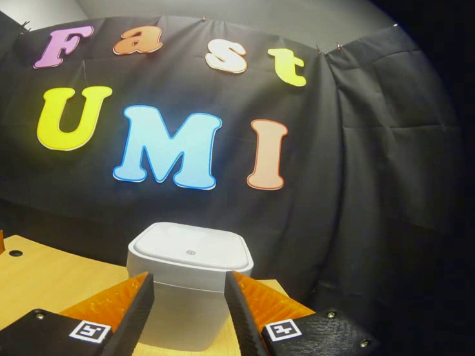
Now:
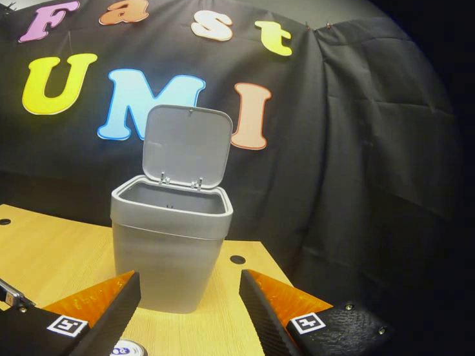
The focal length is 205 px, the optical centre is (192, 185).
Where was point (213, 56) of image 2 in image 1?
[229, 90]
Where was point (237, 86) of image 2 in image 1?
[254, 123]
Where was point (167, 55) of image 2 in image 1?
[182, 90]
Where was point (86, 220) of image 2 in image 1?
[100, 259]
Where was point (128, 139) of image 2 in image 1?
[144, 181]
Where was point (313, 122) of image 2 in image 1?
[329, 156]
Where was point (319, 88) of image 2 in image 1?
[334, 118]
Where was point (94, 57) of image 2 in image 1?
[109, 91]
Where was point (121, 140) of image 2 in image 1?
[137, 182]
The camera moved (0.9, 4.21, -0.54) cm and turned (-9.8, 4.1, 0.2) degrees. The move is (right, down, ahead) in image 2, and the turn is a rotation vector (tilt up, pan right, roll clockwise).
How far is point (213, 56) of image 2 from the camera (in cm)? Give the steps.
Match in image 1: (229, 90)
Lens distortion: too large to triangulate
Depth by eye ≈ 65.5 cm
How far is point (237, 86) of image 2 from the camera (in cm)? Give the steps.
Match in image 1: (254, 123)
Lens distortion: too large to triangulate
Depth by eye ≈ 69.0 cm
